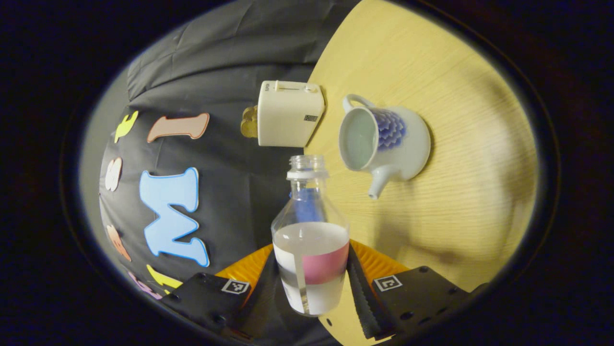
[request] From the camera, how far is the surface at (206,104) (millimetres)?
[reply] about 487 mm
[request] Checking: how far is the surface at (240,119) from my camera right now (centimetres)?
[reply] about 51.3 cm
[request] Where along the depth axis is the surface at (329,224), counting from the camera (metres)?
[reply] about 0.101 m
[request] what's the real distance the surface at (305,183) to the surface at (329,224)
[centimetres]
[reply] about 3.7 cm
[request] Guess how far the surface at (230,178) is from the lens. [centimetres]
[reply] about 45.4 cm
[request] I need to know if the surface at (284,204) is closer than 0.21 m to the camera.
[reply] nope
